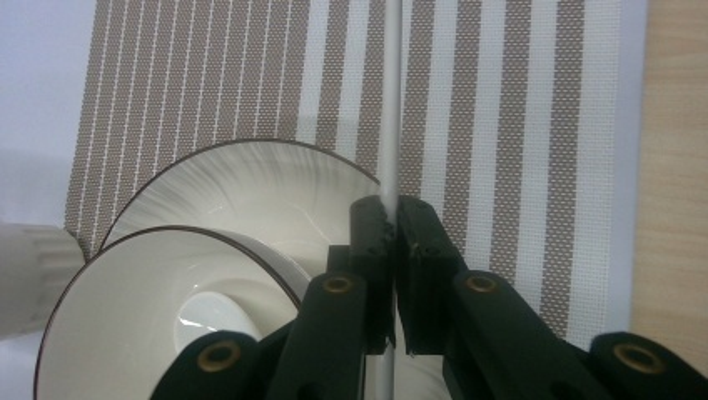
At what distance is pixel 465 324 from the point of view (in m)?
0.064

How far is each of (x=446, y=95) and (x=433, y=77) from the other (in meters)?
0.012

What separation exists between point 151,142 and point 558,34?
0.744 feet

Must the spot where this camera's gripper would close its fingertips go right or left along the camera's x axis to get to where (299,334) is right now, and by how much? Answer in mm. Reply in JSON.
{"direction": "left", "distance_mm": 17}

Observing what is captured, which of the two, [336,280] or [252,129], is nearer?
[336,280]

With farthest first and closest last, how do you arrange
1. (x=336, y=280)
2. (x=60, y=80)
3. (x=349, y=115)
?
(x=60, y=80) > (x=349, y=115) > (x=336, y=280)

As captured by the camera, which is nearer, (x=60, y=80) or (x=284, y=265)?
(x=284, y=265)

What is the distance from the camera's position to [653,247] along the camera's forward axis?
16.8 centimetres

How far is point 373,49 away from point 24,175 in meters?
0.242

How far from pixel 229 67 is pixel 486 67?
14.0cm

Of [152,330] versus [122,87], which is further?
[122,87]

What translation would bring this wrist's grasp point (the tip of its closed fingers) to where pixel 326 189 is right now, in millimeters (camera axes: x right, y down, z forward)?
(-22, -12, 61)

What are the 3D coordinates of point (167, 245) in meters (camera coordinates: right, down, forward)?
(-0.067, 0.016, 0.130)

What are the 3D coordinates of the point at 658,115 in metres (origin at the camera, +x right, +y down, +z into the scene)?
(0.146, -0.041, 0.172)

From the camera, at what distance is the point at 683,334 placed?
163 mm

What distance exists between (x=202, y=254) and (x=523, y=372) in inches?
4.91

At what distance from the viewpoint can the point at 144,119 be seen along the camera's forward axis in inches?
8.65

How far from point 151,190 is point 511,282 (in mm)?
176

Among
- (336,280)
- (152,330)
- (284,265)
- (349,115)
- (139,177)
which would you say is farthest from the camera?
(139,177)

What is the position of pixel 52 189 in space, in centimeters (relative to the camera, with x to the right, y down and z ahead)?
(-19.4, -0.7, 23.2)

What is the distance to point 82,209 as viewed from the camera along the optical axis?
225 millimetres

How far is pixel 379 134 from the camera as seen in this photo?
184 millimetres

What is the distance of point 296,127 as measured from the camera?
0.195 m

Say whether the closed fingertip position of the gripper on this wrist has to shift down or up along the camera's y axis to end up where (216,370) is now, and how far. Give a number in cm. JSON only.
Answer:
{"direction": "down", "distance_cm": 1.8}

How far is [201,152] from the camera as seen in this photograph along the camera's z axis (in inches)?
6.72

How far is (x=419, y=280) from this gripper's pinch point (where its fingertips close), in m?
0.039

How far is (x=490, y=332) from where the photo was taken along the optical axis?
5.7 cm
